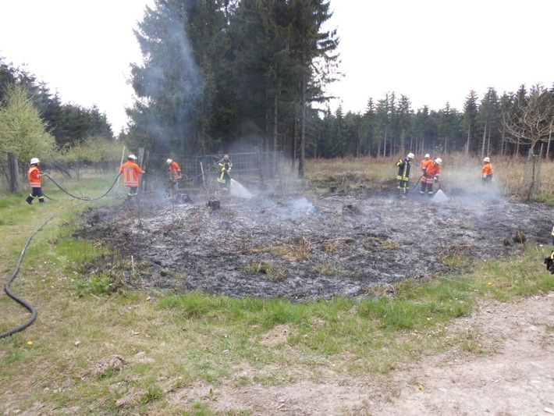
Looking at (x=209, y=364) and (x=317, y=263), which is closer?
(x=209, y=364)

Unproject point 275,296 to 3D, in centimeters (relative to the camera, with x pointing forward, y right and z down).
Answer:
(533, -2, 134)

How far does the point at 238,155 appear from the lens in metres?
18.9

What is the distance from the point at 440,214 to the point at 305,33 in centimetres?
1441

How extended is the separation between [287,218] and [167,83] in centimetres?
1168

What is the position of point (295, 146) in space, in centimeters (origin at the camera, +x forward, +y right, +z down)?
(2608, 137, -459)

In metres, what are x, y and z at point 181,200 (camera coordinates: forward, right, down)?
(12.65, -3.45, -0.25)

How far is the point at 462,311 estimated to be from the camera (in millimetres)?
4695

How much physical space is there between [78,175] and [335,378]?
26174 millimetres

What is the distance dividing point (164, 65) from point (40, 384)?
57.2 feet

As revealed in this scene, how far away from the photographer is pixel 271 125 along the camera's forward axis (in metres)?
23.8

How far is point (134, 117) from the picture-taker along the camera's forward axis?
18.6m

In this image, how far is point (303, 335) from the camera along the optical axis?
419cm

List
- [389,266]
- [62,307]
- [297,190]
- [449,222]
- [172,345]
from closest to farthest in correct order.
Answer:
[172,345] < [62,307] < [389,266] < [449,222] < [297,190]

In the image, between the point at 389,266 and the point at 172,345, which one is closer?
the point at 172,345

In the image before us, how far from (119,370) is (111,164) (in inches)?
1279

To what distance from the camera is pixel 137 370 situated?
3.43 meters

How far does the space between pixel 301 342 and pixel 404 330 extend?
4.32 ft

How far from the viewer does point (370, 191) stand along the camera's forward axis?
55.6ft

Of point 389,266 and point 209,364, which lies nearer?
point 209,364

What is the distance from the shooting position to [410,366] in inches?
139

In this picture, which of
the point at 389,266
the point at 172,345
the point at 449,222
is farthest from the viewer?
the point at 449,222

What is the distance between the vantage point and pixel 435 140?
6012 cm
